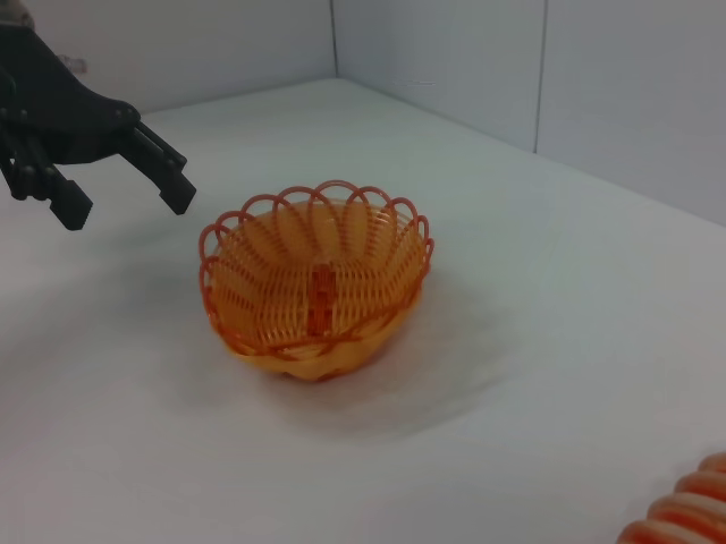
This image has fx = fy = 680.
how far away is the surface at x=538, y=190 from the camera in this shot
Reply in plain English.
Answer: Its depth is about 0.590 meters.
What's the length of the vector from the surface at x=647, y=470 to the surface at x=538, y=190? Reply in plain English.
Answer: Best guess: 0.319 meters.
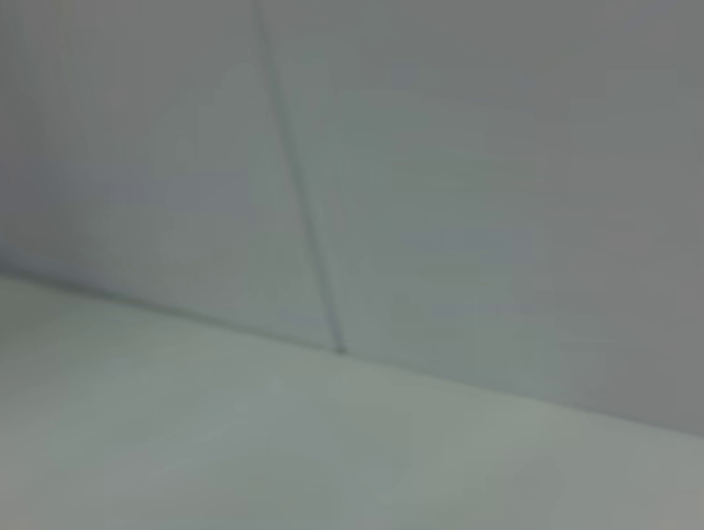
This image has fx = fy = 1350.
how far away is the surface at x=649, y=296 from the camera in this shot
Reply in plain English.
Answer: Its depth is about 0.538 meters.
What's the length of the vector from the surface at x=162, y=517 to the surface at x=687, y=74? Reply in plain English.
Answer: Best guess: 0.294 meters.
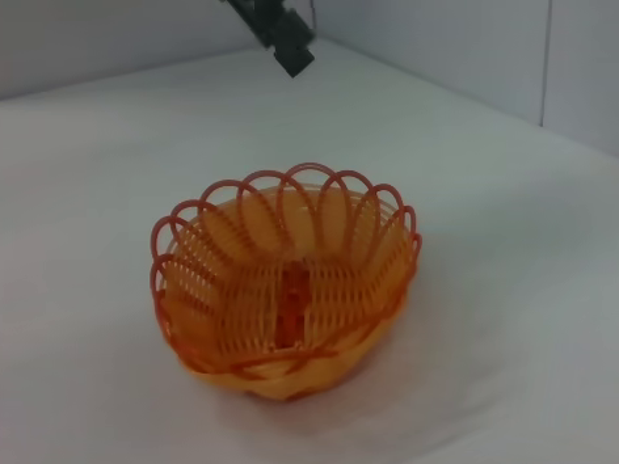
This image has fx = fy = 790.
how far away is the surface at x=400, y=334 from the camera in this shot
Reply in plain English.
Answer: Its depth is about 0.417 meters.
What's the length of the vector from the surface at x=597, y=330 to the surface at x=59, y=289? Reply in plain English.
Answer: Best guess: 0.314 meters.
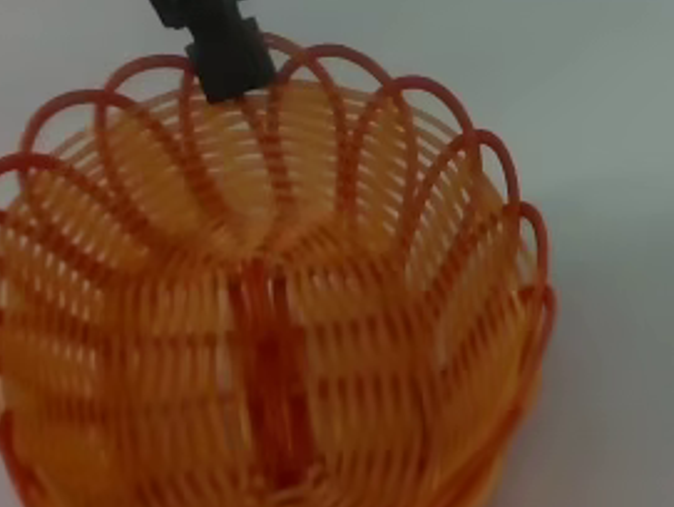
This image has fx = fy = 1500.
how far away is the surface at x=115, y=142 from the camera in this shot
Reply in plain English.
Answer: Its depth is about 0.431 meters.
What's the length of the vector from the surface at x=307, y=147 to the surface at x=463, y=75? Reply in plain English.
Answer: Best guess: 0.165 meters.
